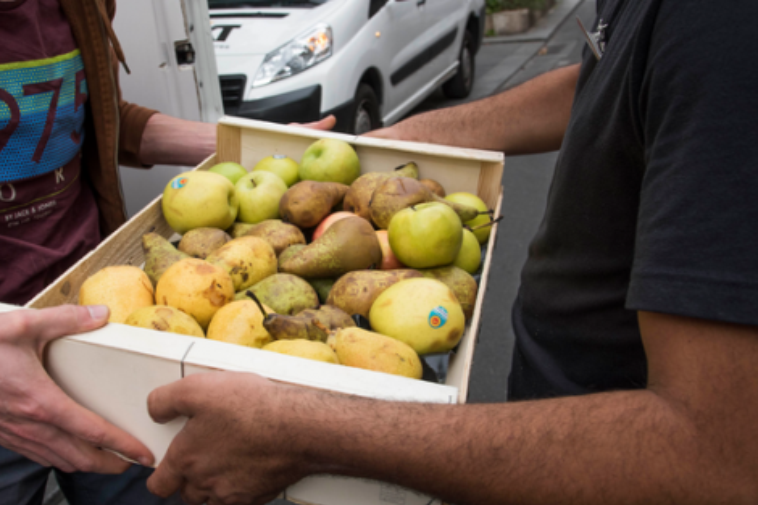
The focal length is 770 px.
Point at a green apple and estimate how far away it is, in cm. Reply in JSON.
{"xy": [199, 202], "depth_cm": 77.1}
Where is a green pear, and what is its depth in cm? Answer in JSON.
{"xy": [334, 250], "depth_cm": 72.0}
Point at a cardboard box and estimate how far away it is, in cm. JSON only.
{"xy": [168, 355], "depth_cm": 52.1}
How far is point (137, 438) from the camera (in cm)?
58.1
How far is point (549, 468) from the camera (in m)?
0.430
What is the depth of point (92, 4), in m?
0.723
